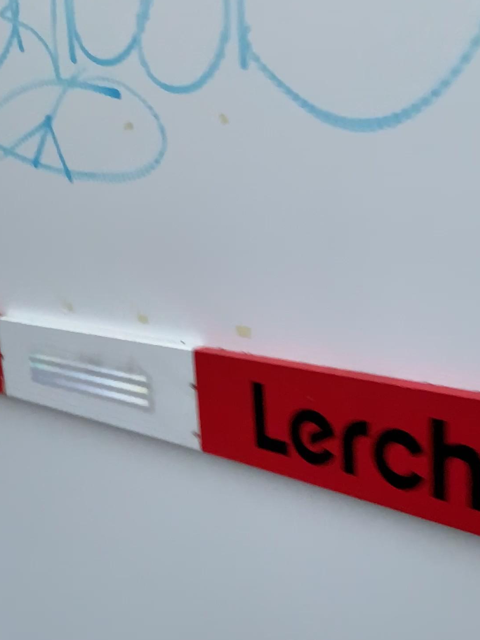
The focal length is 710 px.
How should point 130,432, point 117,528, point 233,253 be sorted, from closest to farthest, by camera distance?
1. point 233,253
2. point 130,432
3. point 117,528

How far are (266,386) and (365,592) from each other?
0.89 feet

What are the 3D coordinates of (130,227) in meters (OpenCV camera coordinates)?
(-0.15, -0.13, 1.00)

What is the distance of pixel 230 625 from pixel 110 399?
0.37 meters

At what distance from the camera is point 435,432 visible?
72cm

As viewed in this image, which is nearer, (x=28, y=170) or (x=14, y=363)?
(x=28, y=170)

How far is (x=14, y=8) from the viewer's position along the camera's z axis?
1.08 metres

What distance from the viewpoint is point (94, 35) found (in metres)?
0.97

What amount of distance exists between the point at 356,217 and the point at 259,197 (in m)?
0.13

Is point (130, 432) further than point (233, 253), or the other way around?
point (130, 432)

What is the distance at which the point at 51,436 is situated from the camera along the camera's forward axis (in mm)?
1261

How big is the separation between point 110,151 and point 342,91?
0.39m

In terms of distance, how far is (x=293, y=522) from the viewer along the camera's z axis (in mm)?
911

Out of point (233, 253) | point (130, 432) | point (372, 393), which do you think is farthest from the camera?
point (130, 432)

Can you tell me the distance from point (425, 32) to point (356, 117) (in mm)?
108

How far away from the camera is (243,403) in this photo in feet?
2.95

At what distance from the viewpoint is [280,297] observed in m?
0.85

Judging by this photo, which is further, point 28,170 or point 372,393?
point 28,170

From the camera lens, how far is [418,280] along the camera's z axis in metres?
0.72

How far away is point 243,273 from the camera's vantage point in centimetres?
88

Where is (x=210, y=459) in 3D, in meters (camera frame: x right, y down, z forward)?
(-0.04, 0.19, 0.98)

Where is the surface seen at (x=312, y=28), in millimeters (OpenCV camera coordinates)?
(77, -307, 737)

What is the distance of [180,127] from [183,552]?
620 millimetres
